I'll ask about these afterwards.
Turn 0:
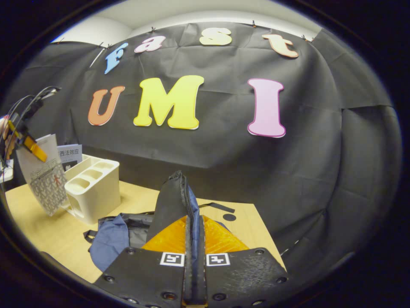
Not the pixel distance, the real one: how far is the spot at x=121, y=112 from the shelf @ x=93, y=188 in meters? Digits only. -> 0.557
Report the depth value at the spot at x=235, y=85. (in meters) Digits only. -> 0.560
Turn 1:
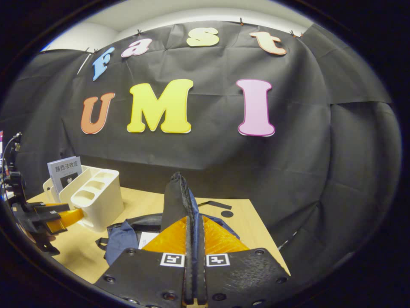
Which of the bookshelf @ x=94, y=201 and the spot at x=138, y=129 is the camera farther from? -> spot at x=138, y=129
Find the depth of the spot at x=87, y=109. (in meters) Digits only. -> 0.687
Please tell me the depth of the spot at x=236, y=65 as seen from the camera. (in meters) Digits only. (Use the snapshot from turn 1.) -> 0.563
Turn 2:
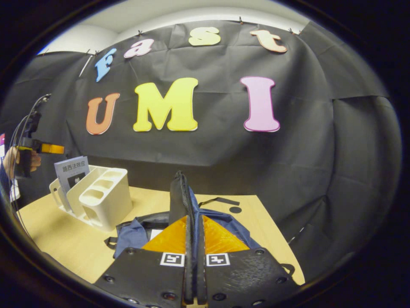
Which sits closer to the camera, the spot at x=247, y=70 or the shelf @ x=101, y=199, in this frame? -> shelf @ x=101, y=199
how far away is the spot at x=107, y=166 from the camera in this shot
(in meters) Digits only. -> 0.733
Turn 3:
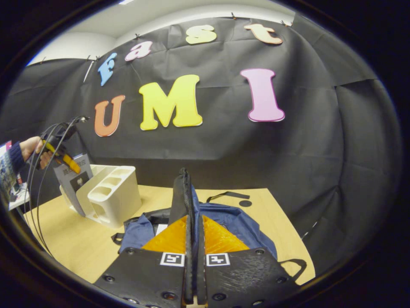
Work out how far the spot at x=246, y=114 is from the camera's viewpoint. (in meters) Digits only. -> 0.564
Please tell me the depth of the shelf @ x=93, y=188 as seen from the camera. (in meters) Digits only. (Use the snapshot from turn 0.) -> 0.310
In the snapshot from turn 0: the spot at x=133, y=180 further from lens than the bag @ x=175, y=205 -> yep
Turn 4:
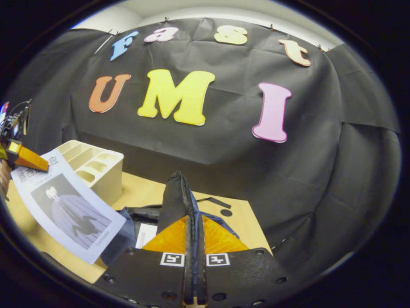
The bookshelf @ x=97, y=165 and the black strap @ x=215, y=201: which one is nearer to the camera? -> bookshelf
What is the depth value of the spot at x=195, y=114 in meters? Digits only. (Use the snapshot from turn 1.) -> 0.615
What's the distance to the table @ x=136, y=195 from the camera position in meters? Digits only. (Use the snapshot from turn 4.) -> 0.542
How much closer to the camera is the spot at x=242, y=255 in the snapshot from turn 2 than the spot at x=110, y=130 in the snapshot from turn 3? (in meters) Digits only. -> 0.714
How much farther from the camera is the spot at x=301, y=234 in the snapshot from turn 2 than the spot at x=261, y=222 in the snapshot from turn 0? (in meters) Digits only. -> 0.115
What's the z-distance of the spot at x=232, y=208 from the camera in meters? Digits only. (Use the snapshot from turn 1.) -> 0.615
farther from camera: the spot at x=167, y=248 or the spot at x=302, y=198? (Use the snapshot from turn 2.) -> spot at x=302, y=198
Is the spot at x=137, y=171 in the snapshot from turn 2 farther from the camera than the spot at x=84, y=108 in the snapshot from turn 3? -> nope
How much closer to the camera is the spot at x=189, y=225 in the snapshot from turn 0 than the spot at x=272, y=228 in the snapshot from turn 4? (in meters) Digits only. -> 0.536
